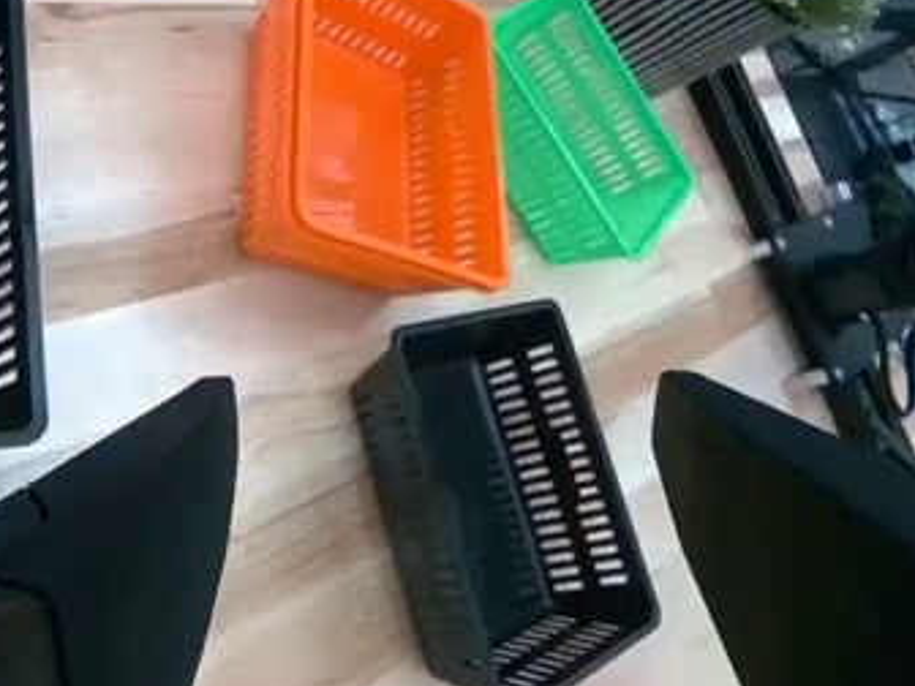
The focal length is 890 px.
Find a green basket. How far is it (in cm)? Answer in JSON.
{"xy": [608, 224], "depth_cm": 48.5}
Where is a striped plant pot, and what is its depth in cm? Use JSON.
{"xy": [687, 20], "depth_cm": 60.1}
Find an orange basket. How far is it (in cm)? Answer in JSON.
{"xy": [371, 189], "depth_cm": 45.1}
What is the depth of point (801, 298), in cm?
69.6
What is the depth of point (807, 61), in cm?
287.0
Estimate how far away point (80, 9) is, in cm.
37.6
